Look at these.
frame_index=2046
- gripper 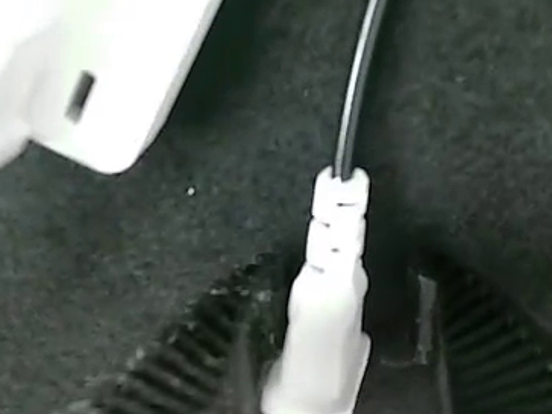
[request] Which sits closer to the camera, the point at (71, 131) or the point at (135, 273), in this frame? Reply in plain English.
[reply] Weighing the point at (71, 131) against the point at (135, 273) for camera distance, the nearer is the point at (71, 131).
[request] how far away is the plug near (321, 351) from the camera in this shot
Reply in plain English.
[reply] The image puts the plug near (321, 351) at a depth of 111 mm.
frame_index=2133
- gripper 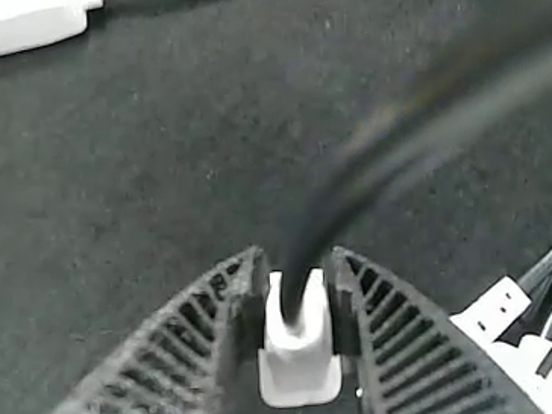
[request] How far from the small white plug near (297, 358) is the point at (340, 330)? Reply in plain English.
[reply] The direct distance between the point at (340, 330) and the small white plug near (297, 358) works out to 9 mm.
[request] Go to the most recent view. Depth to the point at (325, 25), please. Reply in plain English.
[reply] The camera sees the point at (325, 25) at a depth of 254 mm.
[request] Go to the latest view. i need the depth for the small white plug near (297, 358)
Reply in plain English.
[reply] Seen from the camera, the small white plug near (297, 358) lies at a depth of 121 mm.
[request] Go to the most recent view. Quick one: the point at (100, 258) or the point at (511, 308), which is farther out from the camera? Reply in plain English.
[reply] Seen from the camera, of the point at (511, 308) and the point at (100, 258) the further one is the point at (100, 258).
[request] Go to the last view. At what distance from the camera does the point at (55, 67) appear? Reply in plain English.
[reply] The estimated depth of the point at (55, 67) from the camera is 265 mm.
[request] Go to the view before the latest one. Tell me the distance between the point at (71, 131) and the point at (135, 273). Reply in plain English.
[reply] The distance from the point at (71, 131) to the point at (135, 273) is 40 mm.
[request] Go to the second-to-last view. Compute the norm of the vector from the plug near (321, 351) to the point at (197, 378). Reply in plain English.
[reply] The estimated distance from the point at (197, 378) to the plug near (321, 351) is 22 mm.
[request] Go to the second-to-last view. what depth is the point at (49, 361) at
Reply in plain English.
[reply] Measured from the camera, the point at (49, 361) is 134 mm away.
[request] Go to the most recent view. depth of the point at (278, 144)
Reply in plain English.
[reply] The range from the camera to the point at (278, 144) is 233 mm.
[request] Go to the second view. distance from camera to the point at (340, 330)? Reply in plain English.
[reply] The range from the camera to the point at (340, 330) is 117 mm.
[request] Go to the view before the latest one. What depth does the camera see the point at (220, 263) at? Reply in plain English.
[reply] The point at (220, 263) has a depth from the camera of 120 mm.
